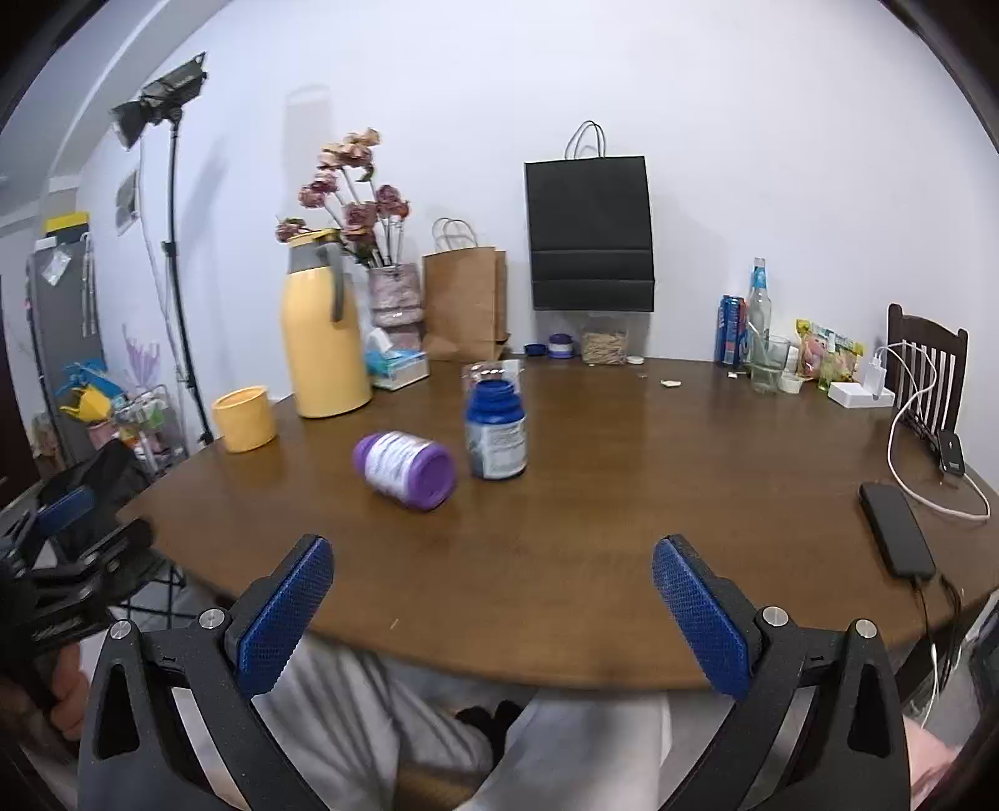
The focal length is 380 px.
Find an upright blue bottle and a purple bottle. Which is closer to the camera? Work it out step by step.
Upright blue bottle: pixel (497, 430), depth ≈ 37.3 cm
Purple bottle: pixel (404, 470), depth ≈ 33.1 cm
Comparison: 33.1 < 37.3
Closer to the camera: purple bottle
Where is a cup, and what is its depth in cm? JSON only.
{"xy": [245, 417], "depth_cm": 47.7}
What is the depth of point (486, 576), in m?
0.276
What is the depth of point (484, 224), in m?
0.804
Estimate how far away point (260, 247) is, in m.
0.956
